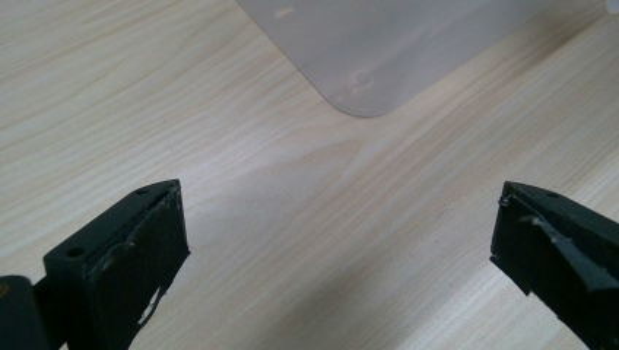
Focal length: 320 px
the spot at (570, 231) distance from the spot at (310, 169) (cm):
12.5
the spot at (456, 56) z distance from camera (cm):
21.1
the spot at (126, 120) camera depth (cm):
18.9
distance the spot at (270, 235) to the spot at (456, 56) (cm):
16.9
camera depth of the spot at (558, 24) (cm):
22.3
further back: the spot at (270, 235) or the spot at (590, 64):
spot at (590, 64)
